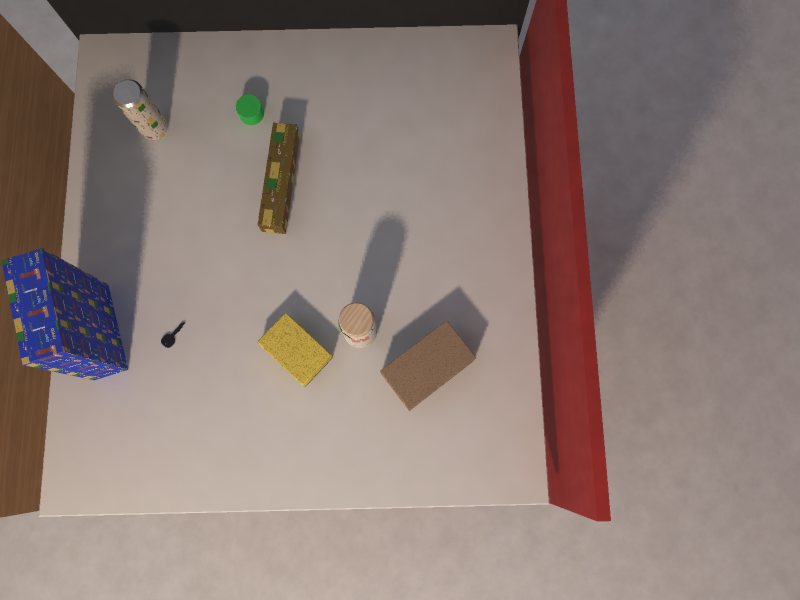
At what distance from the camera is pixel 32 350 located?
0.96m

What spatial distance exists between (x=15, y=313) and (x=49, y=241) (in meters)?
0.54

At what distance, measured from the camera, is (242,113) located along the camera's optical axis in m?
1.26

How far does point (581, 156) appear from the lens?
2.22 metres

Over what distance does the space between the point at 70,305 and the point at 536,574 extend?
1.50 meters

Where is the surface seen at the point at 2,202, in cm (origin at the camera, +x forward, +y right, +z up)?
(128.4, -75.2, 18.4)

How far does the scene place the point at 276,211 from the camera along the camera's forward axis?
1.21 meters

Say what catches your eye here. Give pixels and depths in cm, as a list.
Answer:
- cylinder [249,109]: 126.0 cm
- box [427,365]: 114.0 cm

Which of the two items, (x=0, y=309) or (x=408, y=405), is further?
(x=0, y=309)

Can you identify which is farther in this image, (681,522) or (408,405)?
(681,522)

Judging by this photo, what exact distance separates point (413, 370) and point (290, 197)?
0.40 m

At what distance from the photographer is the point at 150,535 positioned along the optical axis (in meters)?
1.98

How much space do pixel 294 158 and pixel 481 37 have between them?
0.44m

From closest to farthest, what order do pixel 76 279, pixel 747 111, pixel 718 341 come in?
pixel 76 279 < pixel 718 341 < pixel 747 111

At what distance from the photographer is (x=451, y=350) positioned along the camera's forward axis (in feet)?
3.76

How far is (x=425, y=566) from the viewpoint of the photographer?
1958 millimetres

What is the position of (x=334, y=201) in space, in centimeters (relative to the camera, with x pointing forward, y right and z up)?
(125.5, -12.1, 18.2)

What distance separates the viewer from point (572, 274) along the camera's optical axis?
1.07 meters
